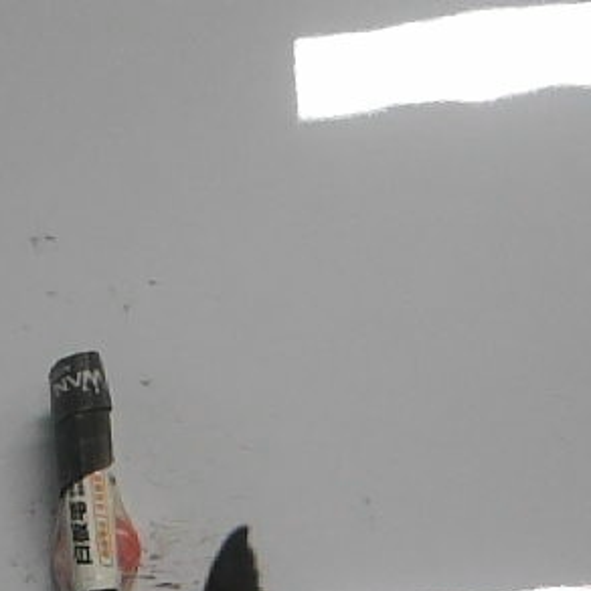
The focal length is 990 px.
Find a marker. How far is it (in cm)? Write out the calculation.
Location: (98, 547)
Edges: (58, 520), (129, 519)
Apparent span = √((129 − 58)² + (520 − 519)²) = 71 px
Actual span ≈ 2.4 cm
Depth = focal length × actual span ÷ apparent span = 990 × 2.4 ÷ 71 = 33.5 cm
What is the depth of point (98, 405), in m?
0.331
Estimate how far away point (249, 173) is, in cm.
37.7
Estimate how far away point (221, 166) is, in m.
0.378
